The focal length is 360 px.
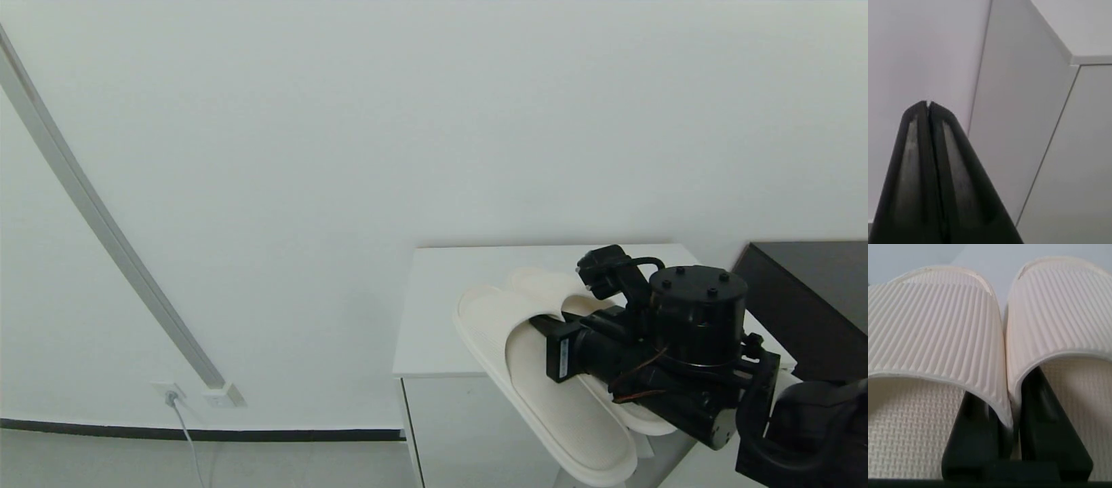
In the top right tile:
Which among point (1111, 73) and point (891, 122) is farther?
point (891, 122)

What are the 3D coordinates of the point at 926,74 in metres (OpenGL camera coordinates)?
(-0.110, 0.084, -0.620)

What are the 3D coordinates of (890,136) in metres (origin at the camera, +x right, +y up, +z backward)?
(-0.196, -0.029, -0.691)

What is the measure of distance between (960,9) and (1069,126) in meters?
0.281

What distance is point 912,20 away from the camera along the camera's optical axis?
0.550 meters

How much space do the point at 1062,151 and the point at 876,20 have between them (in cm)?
33.7

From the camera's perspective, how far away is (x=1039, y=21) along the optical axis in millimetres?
406

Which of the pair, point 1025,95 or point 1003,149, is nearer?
point 1025,95

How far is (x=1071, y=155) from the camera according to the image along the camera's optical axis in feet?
1.347

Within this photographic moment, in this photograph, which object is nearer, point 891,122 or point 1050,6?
point 1050,6

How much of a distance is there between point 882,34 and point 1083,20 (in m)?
0.306

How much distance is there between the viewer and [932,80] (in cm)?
63.4

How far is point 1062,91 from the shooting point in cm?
36.5

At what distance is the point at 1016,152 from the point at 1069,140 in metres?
0.111

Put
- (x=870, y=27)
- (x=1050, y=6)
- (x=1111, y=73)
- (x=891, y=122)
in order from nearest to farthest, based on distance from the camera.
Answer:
(x=1111, y=73) → (x=1050, y=6) → (x=870, y=27) → (x=891, y=122)

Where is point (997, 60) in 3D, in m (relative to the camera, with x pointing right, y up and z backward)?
(0.008, 0.092, -0.550)

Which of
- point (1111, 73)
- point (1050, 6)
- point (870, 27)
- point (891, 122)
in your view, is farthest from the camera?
point (891, 122)

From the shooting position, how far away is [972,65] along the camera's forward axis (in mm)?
634

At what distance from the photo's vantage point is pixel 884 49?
0.567 meters

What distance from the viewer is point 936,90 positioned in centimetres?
65.0

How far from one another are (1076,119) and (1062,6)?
128mm

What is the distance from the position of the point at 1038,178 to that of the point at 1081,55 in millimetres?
154

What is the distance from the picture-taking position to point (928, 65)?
0.609 metres
